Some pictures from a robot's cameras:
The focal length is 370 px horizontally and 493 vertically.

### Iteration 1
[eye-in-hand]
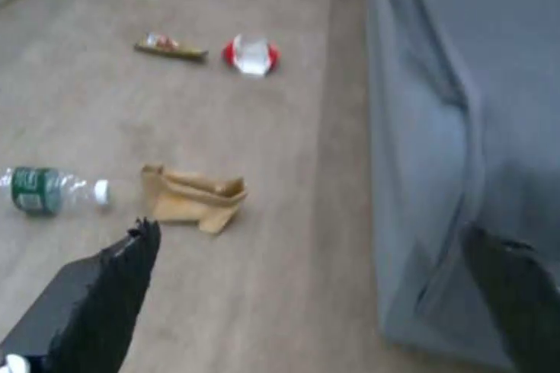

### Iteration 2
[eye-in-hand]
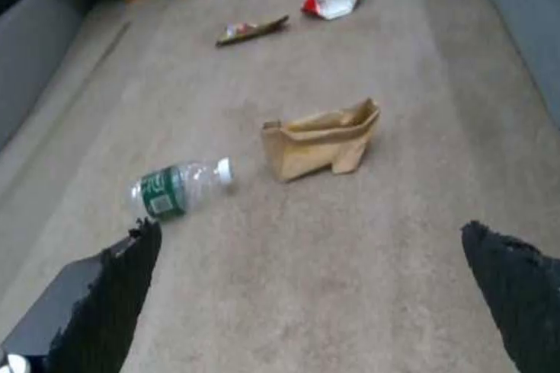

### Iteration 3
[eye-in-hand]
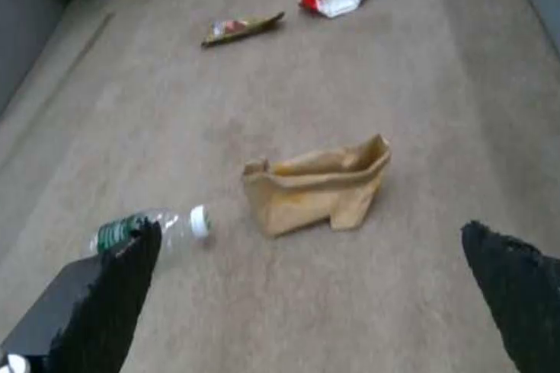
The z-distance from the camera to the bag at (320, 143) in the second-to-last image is 59.4 cm.
